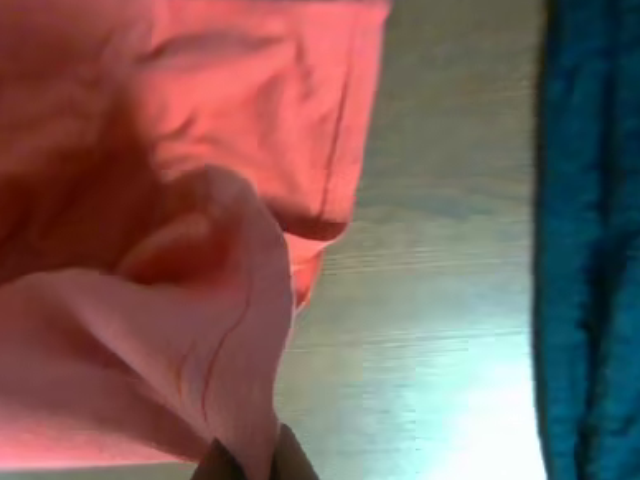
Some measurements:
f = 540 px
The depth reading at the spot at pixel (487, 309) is 33.4 cm.
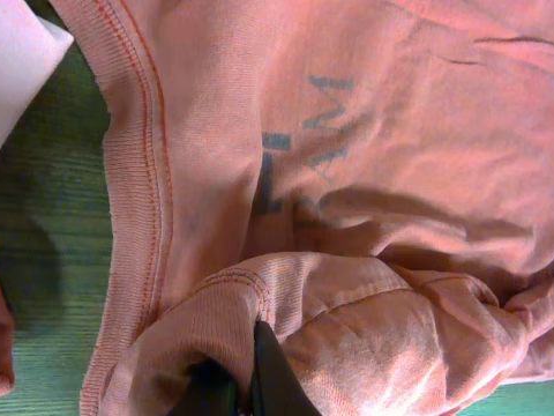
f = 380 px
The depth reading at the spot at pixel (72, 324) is 14.5 cm.
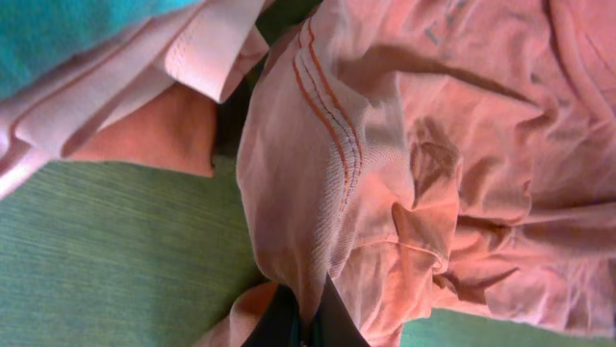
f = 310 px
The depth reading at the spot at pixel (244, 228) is 19.3 cm.
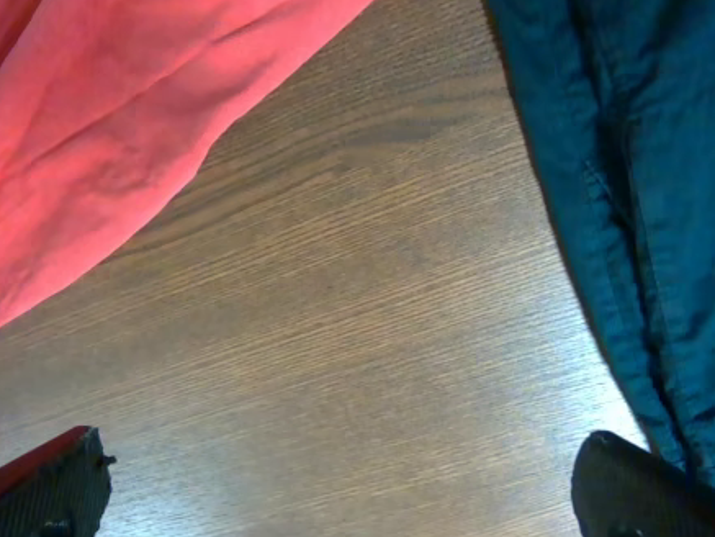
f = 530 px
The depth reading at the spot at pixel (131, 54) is 25.5 cm.
